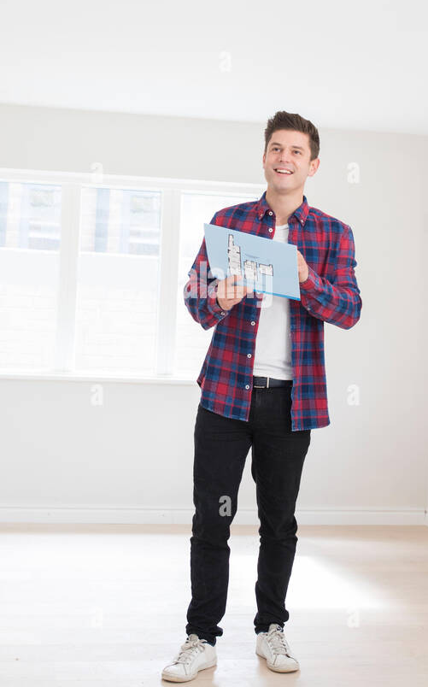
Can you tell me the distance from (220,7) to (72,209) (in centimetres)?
198

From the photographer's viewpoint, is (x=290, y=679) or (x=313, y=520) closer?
(x=290, y=679)

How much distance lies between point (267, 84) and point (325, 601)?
101 inches

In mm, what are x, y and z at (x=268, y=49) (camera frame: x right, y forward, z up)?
(253, 3854, 1360)

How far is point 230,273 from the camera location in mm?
2174

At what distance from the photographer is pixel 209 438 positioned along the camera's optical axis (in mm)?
2404

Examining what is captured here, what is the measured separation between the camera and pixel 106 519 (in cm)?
495

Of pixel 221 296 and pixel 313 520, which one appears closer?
pixel 221 296

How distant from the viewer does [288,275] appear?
2.20m

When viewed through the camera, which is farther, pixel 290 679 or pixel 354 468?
pixel 354 468

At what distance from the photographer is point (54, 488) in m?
4.94

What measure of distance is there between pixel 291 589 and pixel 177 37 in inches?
97.3

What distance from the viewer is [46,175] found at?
502 centimetres

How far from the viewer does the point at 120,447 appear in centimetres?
499

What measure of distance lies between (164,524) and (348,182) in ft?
7.71

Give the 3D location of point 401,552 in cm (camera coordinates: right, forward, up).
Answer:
(98, 437, -108)

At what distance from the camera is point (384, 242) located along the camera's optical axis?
5183 millimetres

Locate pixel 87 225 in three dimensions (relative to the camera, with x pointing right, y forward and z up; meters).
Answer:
(-0.77, 5.09, 0.72)

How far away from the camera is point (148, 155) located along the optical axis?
198 inches

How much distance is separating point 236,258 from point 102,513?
10.2 feet

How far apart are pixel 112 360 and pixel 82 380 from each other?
25cm
